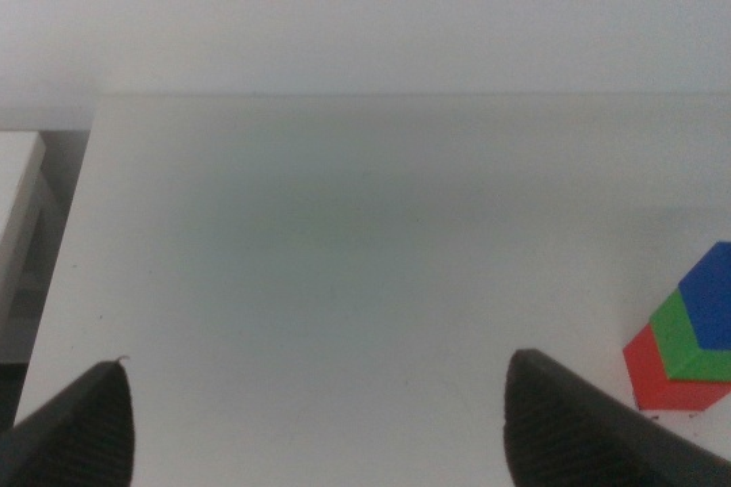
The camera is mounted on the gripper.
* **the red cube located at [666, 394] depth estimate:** 0.455 m
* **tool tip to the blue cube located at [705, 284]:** 0.379 m
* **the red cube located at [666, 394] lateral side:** right
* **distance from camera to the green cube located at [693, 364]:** 0.418 m
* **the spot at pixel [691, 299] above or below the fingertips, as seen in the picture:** above
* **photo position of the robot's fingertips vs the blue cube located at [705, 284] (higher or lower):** lower
